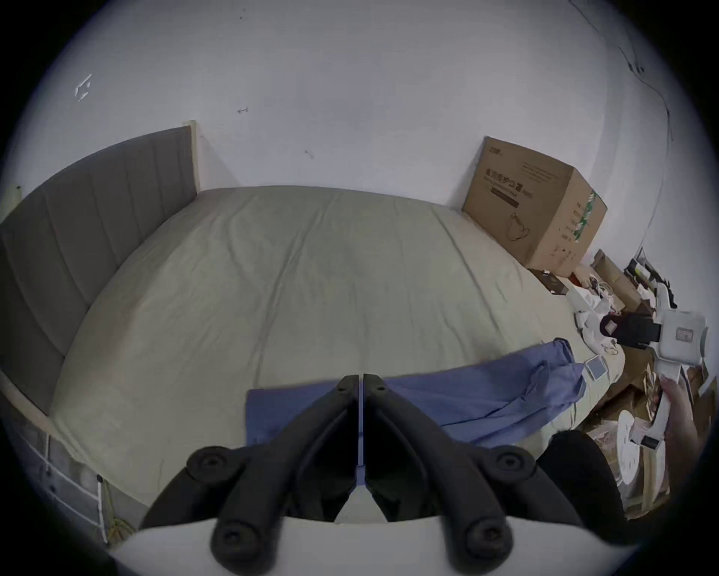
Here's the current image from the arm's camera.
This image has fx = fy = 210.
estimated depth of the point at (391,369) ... 0.314 meters.
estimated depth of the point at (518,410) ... 0.266 meters.
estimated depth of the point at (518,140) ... 0.866 meters.
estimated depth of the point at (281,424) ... 0.225 meters.
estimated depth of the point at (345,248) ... 0.551 meters.
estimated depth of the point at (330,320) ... 0.367 meters.
